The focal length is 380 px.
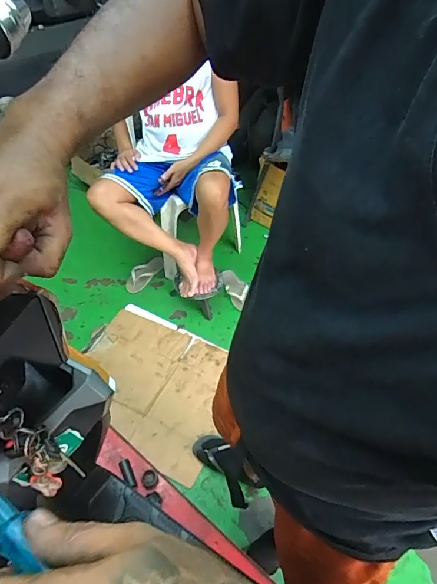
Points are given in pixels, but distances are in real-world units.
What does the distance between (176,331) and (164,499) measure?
2.267 ft

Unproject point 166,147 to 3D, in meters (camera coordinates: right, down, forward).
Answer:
(-0.200, -0.558, 1.483)

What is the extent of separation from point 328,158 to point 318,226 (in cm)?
4.4

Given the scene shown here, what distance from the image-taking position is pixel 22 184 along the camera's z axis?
0.827 feet

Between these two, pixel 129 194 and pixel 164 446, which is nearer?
pixel 164 446

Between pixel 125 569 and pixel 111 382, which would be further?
pixel 111 382

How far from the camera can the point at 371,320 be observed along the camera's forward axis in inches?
9.80

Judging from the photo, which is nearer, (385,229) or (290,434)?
(385,229)

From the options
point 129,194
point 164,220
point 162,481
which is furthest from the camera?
point 164,220

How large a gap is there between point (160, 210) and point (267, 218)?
645mm

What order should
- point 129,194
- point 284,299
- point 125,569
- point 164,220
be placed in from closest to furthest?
point 125,569
point 284,299
point 129,194
point 164,220

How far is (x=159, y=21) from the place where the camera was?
33.3cm

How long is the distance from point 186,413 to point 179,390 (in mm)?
96

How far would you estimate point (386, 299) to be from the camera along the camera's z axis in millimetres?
237

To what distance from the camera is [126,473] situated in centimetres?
110.9

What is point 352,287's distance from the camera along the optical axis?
254mm

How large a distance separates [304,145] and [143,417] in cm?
126.7

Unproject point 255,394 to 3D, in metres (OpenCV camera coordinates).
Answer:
(0.035, 0.098, 0.367)

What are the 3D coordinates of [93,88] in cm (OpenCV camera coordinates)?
(-10.1, -16.5, 31.0)

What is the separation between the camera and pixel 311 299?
29.2cm

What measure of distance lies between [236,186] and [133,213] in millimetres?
407

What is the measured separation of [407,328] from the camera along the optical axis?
0.231 metres

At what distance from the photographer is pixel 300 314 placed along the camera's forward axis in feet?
1.000
